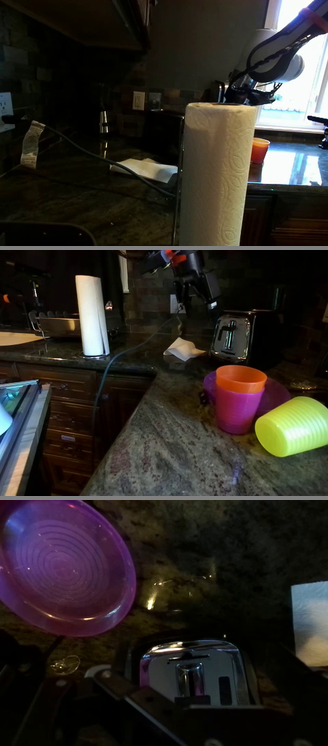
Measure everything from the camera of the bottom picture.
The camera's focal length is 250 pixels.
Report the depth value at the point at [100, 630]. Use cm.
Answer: It's 33 cm away.
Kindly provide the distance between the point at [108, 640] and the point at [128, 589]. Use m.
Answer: That's roughly 0.12 m.
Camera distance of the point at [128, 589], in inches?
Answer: Roughly 12 in from the viewpoint.
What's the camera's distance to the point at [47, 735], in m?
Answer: It's about 0.08 m away.
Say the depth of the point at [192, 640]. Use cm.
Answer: 33 cm or so.
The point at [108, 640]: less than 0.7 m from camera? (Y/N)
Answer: Y
